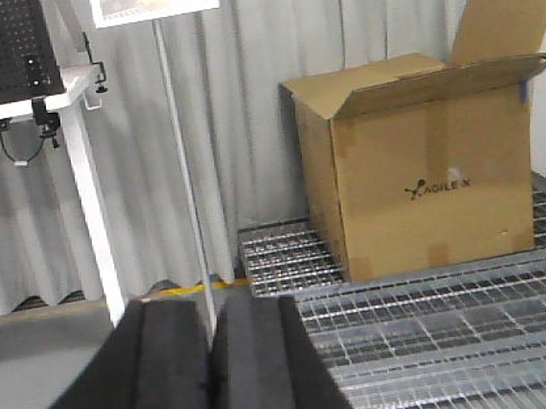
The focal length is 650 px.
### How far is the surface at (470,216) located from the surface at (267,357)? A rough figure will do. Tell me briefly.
It comes to 1.7 m.

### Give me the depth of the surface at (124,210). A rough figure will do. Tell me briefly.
2.2 m from the camera.

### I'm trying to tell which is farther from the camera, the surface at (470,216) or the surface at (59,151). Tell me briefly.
The farther one is the surface at (59,151).

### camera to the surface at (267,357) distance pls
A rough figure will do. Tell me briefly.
Around 0.1 m.

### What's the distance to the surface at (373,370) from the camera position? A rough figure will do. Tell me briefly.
Roughly 1.5 m.

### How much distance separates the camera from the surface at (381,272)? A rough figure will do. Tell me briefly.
The camera is 1.7 m from the surface at (381,272).

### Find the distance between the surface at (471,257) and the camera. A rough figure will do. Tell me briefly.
Roughly 1.8 m from the viewpoint.

